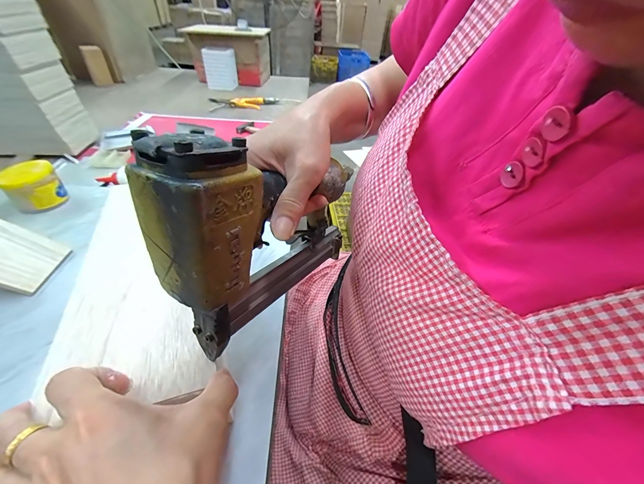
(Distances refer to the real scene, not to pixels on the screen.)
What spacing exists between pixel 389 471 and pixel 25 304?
1.581ft

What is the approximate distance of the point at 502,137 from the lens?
0.144 m

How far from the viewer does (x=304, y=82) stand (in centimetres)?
144.3

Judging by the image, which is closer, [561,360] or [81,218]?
[561,360]

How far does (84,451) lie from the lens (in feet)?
0.472

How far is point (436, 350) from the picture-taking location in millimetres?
146

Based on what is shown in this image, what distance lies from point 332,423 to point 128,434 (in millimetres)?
236

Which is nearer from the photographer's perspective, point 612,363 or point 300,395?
point 612,363

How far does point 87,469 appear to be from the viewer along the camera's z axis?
13.8 cm

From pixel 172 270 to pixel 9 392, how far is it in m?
0.294

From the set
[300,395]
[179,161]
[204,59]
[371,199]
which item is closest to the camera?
[179,161]

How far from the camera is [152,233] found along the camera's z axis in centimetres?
16.0

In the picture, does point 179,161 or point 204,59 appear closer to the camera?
point 179,161

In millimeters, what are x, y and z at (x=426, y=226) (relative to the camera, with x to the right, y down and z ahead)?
(55, -8, 145)

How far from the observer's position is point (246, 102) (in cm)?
109.3

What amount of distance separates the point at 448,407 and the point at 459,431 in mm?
12

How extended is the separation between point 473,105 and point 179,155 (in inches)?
6.16

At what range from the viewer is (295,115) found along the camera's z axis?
9.06 inches

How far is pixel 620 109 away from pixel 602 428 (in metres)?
0.116

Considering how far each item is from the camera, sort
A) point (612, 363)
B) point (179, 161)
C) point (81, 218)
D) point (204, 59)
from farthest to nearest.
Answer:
1. point (204, 59)
2. point (81, 218)
3. point (179, 161)
4. point (612, 363)

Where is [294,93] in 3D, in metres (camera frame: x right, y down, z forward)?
(-0.139, -0.755, 1.420)

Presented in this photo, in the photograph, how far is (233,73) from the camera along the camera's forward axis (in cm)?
125.9

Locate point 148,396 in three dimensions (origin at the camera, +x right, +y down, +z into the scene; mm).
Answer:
(-129, 114, 207)
